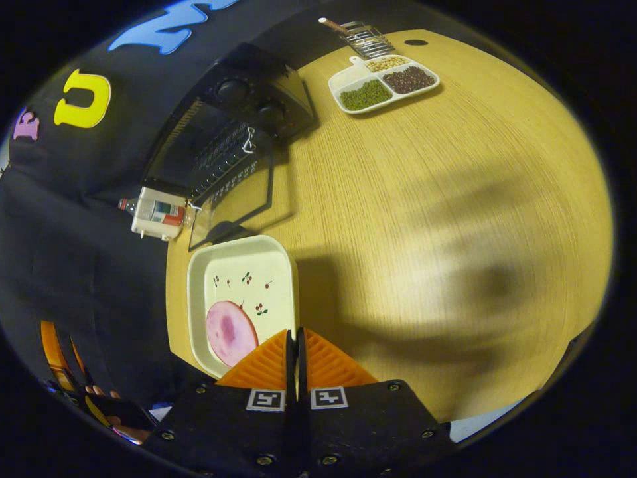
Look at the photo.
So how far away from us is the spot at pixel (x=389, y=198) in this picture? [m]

About 0.169 m from the camera.

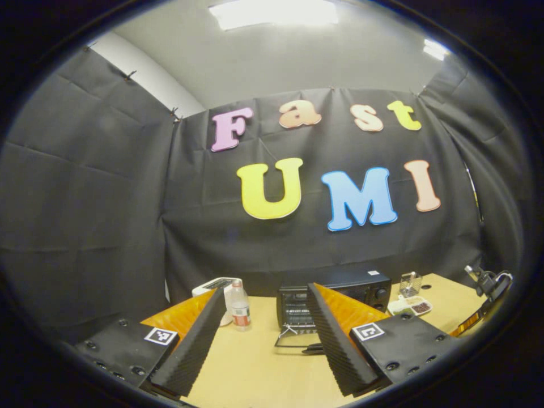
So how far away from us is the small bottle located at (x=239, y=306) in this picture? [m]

About 0.487 m from the camera.

